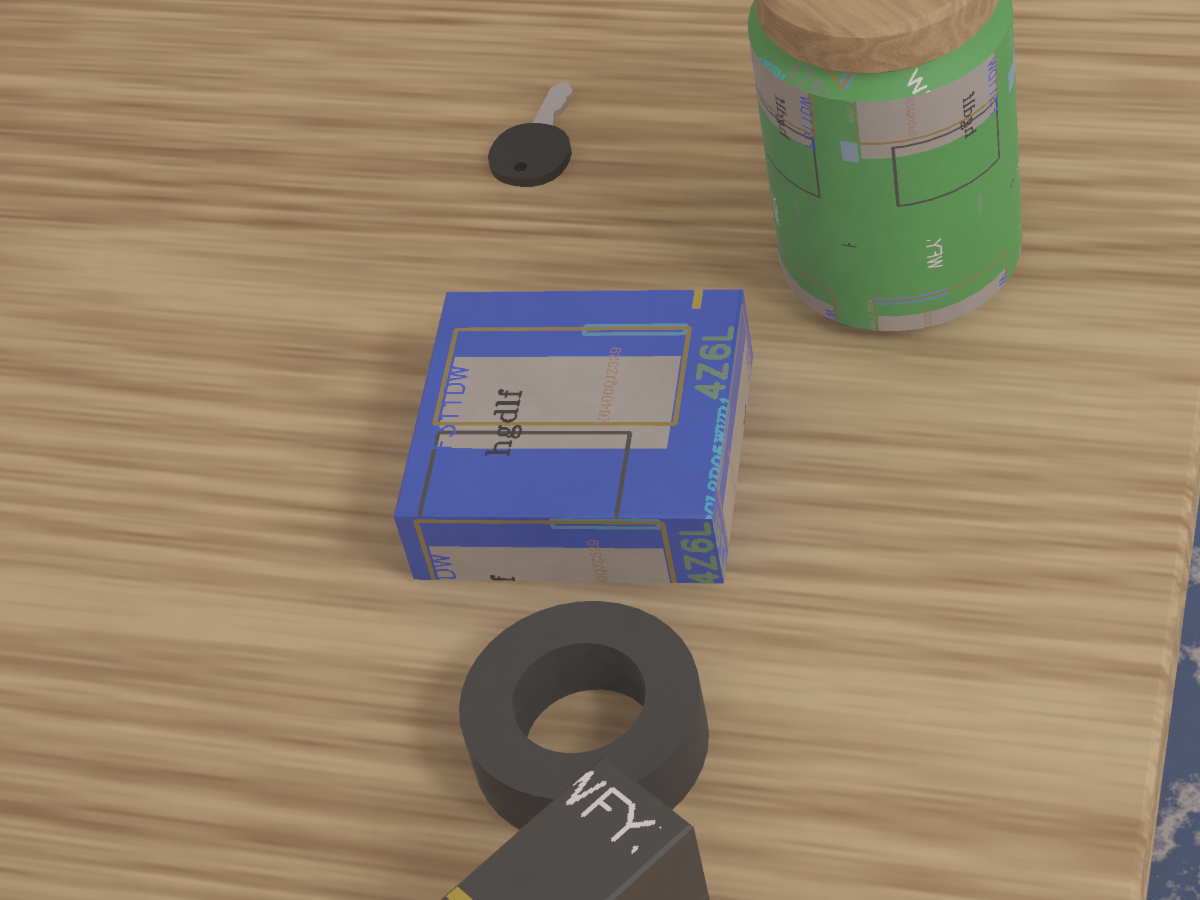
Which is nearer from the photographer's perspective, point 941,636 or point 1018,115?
point 941,636

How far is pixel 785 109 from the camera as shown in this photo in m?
0.668

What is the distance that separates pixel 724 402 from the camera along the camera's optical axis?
0.674m

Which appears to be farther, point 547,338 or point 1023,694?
point 547,338

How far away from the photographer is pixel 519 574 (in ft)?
2.221

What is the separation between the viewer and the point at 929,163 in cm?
66.6

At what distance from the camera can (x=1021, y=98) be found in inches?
30.40

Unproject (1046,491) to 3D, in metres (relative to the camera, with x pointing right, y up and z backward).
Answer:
(0.113, -0.011, -0.674)

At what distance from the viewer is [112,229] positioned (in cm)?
79.3

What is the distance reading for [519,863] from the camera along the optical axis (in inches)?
21.35

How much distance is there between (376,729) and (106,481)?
12.1cm

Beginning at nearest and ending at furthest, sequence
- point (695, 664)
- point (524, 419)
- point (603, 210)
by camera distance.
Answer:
point (695, 664), point (524, 419), point (603, 210)

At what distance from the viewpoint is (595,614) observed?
64.5 centimetres

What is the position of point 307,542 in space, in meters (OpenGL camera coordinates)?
(-0.077, -0.024, -0.700)

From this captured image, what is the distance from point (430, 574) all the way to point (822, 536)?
3.96 inches

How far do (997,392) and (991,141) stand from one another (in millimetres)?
68

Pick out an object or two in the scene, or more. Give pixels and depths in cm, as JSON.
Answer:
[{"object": "box", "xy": [578, 437], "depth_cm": 67.3}]

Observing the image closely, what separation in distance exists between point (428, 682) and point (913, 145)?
0.180m
